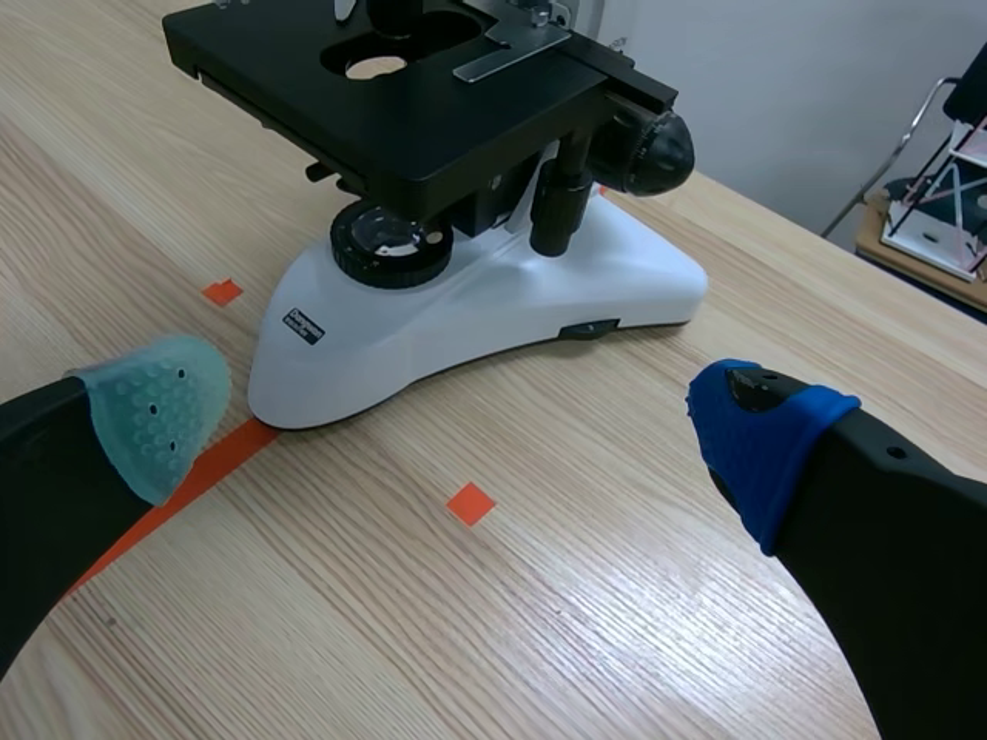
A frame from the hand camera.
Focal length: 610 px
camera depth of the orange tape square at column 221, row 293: 390 mm
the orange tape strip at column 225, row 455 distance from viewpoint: 323 mm
